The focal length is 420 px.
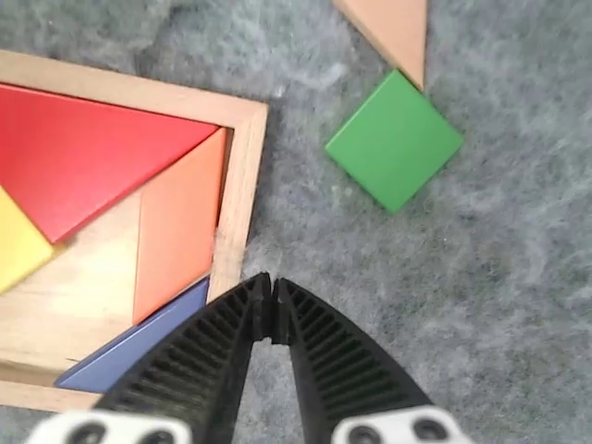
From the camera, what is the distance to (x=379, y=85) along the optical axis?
0.467ft

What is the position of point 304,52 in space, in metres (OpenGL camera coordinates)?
(0.005, 0.057, -0.146)

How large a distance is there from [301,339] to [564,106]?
0.13m

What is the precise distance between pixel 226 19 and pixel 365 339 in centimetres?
11.3

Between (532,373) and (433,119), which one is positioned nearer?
(433,119)

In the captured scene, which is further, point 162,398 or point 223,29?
point 223,29

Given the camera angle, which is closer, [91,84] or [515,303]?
[91,84]

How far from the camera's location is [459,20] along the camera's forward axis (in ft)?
0.48

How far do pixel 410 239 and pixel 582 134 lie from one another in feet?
0.24

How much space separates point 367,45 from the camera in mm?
147

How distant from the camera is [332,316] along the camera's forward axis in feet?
0.36

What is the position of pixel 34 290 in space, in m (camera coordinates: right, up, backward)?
(-0.093, -0.027, -0.153)

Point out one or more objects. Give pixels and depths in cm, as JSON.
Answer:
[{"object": "tan triangle", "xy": [388, 28], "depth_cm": 13.8}, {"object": "green square", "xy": [395, 139], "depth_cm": 14.5}]

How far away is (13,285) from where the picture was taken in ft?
0.48

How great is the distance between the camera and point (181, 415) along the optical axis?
7.8 cm

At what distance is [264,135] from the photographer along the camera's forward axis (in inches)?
5.92

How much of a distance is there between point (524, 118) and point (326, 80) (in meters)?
0.07

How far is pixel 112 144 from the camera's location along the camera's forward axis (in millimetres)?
138
